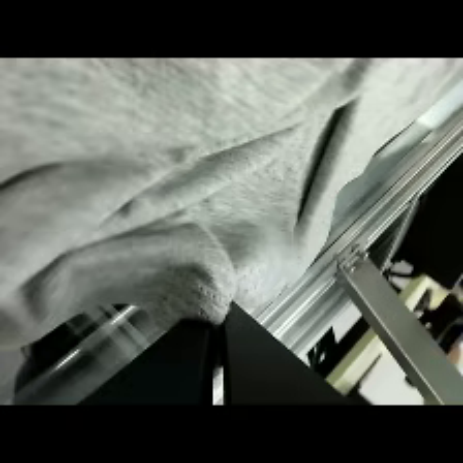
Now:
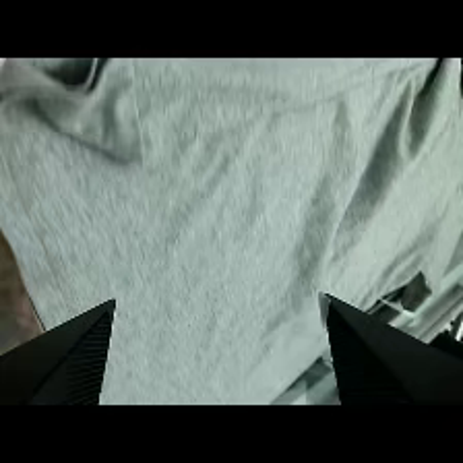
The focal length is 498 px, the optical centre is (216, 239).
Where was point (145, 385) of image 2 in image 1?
out of view
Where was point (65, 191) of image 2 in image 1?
out of view
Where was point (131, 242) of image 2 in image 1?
out of view
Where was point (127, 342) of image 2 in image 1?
out of view
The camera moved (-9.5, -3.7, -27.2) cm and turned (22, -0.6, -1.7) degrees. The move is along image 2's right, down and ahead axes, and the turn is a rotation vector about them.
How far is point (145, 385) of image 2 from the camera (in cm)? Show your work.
Match in image 1: out of view, so can't triangulate
Depth ≈ 33.0 cm
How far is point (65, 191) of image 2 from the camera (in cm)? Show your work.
Match in image 1: out of view, so can't triangulate
Depth ≈ 23.0 cm
